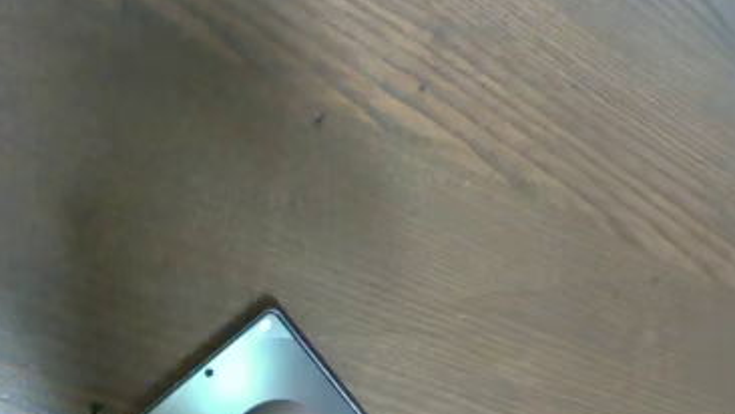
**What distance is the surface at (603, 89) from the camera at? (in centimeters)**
43.4 centimetres

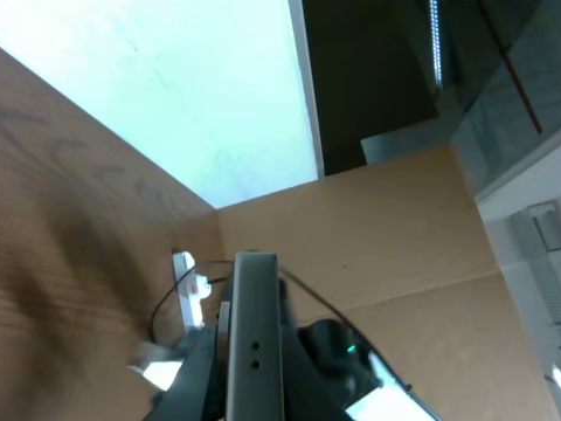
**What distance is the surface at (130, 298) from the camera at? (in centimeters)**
60.3 centimetres

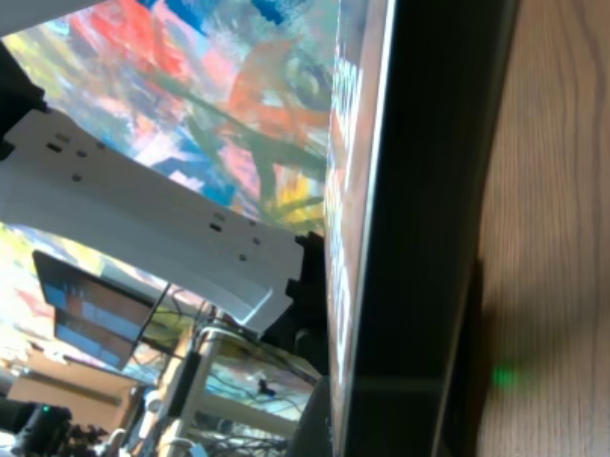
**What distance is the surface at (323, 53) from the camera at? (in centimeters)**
88.5 centimetres

